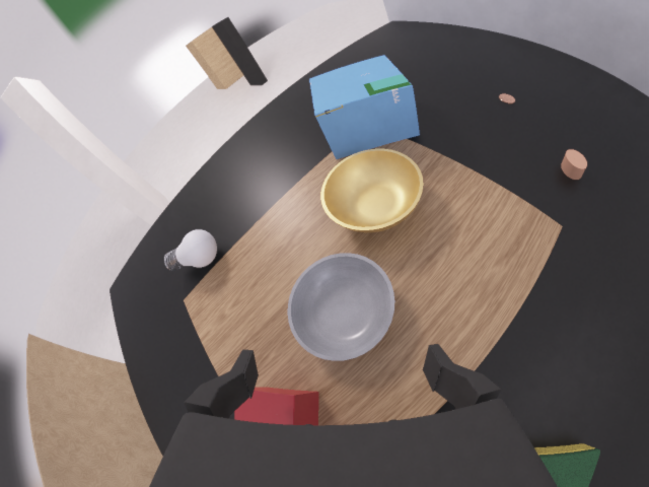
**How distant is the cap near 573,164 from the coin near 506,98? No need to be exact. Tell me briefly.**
Best guess: 147mm.

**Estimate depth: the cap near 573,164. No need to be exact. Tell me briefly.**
164mm or so.

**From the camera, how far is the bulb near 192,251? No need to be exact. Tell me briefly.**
Approximately 259mm.

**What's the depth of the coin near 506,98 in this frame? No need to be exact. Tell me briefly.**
The camera is 251mm from the coin near 506,98.

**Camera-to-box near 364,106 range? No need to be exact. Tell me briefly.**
Approximately 235mm.

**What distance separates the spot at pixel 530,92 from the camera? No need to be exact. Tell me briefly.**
243mm or so.

